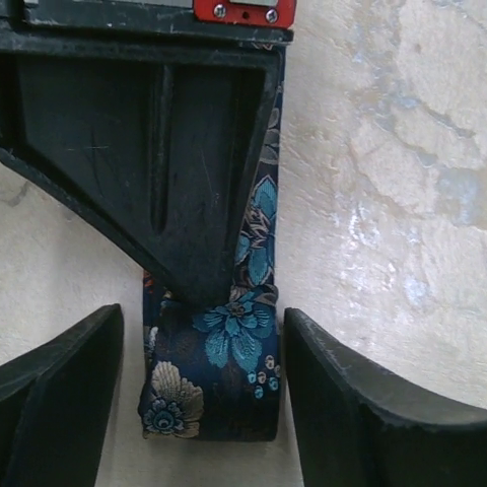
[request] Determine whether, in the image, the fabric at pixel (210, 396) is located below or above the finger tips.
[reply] In the image, the fabric at pixel (210, 396) is below the finger tips.
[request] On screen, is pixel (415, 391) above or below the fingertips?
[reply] Pixel (415, 391) appears below the fingertips in the image.
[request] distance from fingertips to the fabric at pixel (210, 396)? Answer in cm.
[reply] The fingertips are 2.9cm from the fabric at pixel (210, 396).
